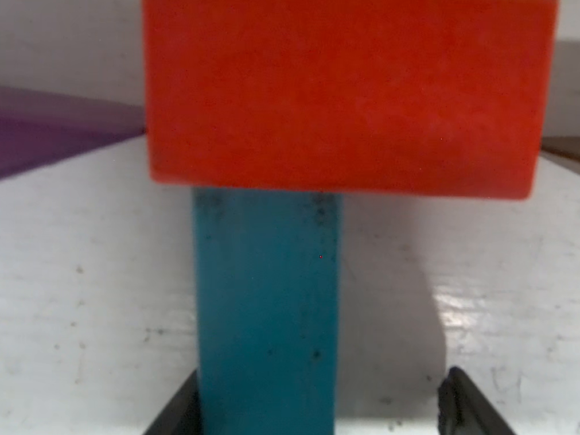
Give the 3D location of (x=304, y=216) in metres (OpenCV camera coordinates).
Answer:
(0.003, 0.000, 0.075)

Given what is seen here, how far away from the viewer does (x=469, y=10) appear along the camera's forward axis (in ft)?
0.162

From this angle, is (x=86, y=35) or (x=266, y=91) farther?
(x=86, y=35)

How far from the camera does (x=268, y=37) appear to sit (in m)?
0.053

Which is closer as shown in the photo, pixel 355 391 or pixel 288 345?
pixel 288 345

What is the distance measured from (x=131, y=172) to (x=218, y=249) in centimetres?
3.0

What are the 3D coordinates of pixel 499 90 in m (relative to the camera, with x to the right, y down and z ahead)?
(0.031, -0.017, 0.052)

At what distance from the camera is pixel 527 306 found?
9.4 centimetres

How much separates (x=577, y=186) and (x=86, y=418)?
0.436ft

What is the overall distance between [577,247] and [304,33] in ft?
0.270

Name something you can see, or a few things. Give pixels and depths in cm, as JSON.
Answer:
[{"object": "blue bar", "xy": [264, 318], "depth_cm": 8.2}, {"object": "red brick", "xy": [343, 85], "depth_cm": 5.4}]

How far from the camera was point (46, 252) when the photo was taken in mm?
98

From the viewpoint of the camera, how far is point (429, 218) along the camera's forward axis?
8.9 centimetres

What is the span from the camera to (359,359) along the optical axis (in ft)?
0.332

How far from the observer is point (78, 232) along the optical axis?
0.314ft

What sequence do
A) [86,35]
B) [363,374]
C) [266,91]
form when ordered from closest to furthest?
1. [266,91]
2. [86,35]
3. [363,374]

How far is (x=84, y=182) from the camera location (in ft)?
0.301

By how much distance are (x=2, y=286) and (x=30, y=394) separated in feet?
0.091
